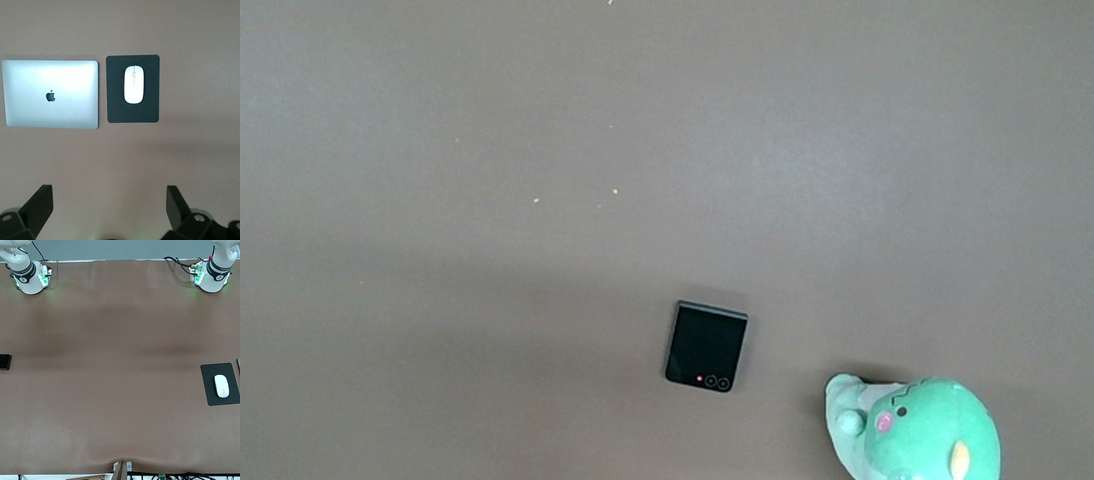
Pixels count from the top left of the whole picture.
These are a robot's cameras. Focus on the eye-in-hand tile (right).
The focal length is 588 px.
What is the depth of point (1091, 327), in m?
0.589
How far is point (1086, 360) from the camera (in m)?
0.594
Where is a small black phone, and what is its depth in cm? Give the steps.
Pixel: (705, 343)
Edge pixels: (697, 386), (712, 306)
Span in the image = √((712 − 697)² + (386 − 306)²) = 81 px
Physical span ≈ 8.2 cm
Distance = focal length × physical span ÷ span in the image = 588 × 8.2 ÷ 81 = 59.5 cm
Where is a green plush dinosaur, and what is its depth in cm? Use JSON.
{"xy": [917, 457], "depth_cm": 43.8}
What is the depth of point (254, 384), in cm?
62.7
